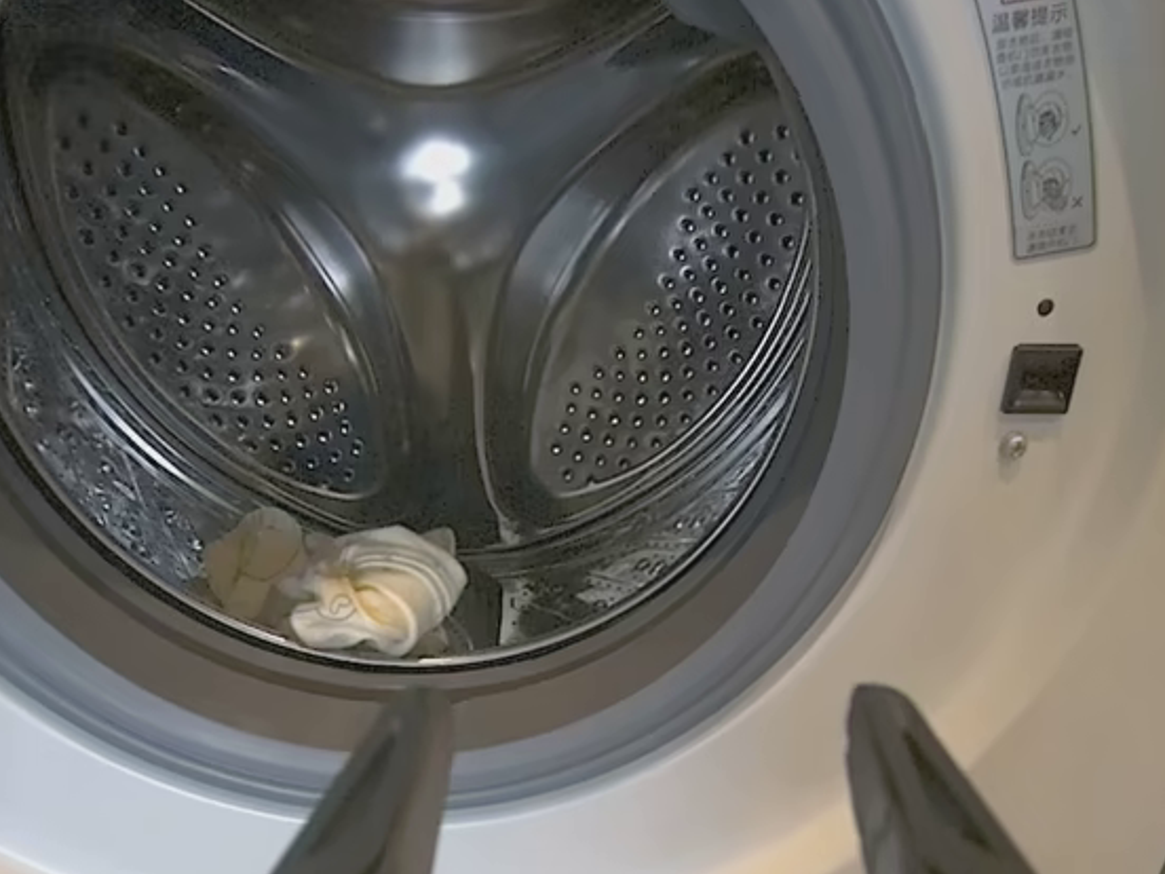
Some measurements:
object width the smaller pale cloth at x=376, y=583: 0.07 m
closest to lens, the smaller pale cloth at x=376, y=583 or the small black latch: The small black latch
